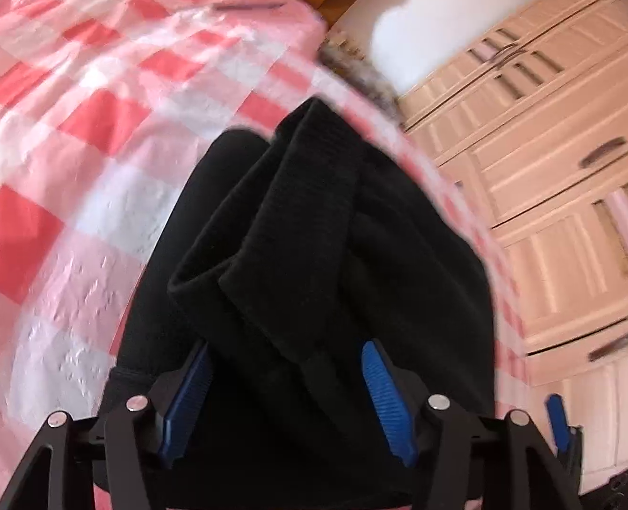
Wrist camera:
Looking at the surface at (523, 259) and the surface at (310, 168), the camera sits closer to the surface at (310, 168).
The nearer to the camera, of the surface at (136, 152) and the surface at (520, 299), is the surface at (136, 152).
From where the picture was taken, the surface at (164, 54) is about 22 cm away.
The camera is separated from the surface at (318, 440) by 12 cm.
